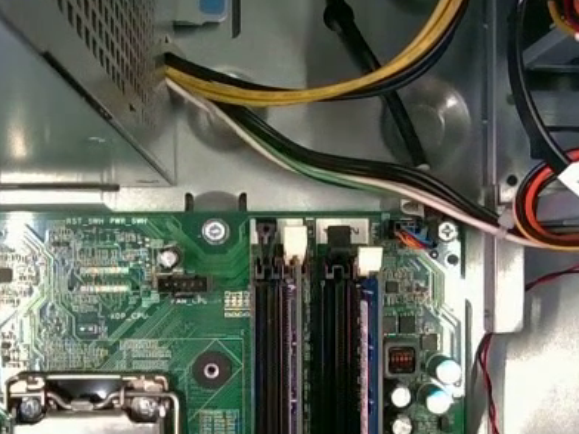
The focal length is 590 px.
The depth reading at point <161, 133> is 16.2 cm.
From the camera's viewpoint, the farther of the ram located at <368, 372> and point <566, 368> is point <566, 368>.
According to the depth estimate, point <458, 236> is 18.7 cm from the camera.
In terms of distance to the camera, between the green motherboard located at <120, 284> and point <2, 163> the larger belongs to the green motherboard located at <120, 284>.
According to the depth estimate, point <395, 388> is 17.2 cm from the camera.
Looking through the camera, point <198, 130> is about 19.4 cm away.
